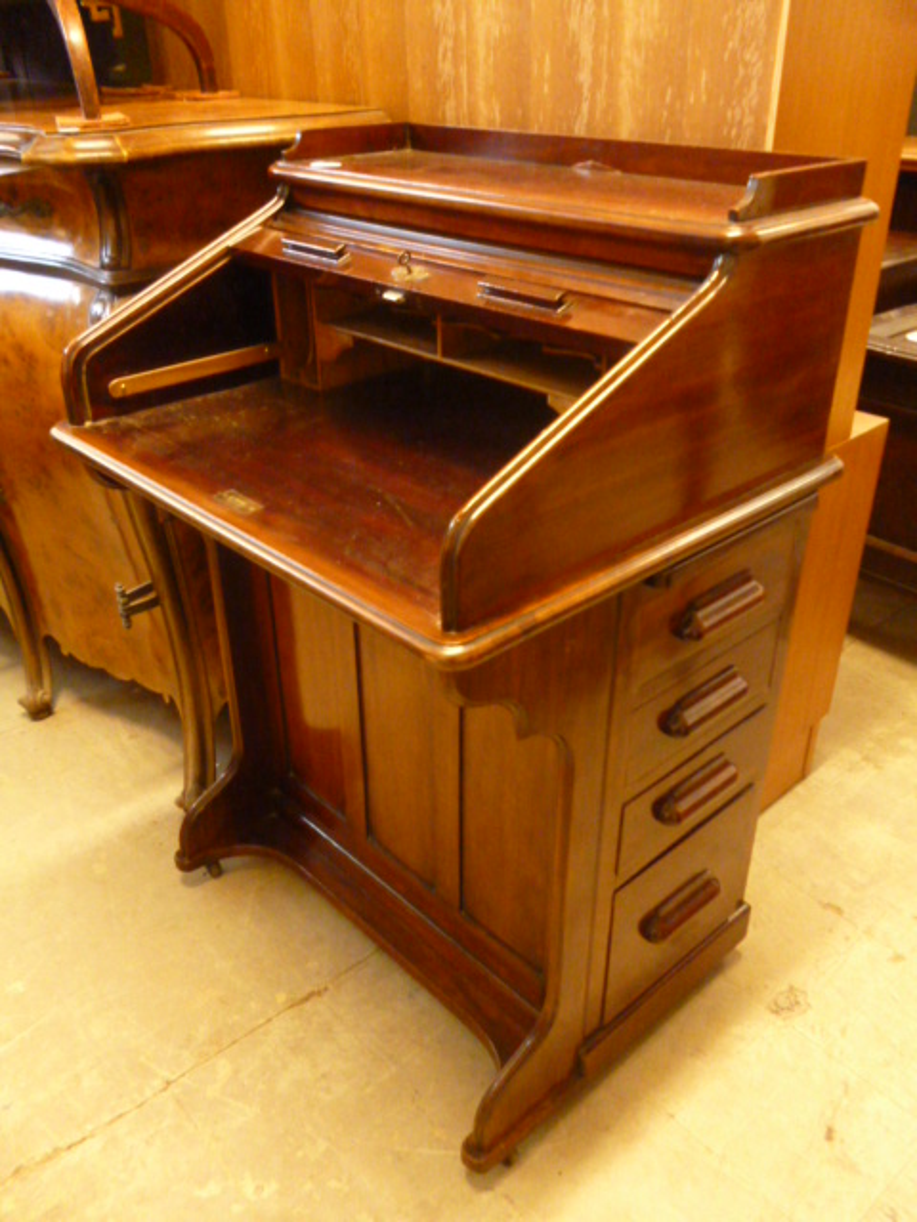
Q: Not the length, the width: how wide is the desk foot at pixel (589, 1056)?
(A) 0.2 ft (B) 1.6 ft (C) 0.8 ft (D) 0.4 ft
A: A
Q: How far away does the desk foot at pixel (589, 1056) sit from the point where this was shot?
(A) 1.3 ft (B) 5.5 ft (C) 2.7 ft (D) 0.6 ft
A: B
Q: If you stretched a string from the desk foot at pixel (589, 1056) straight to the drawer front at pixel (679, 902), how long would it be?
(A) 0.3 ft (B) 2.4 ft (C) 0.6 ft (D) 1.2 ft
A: C
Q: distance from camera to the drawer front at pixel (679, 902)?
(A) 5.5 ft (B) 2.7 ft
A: A
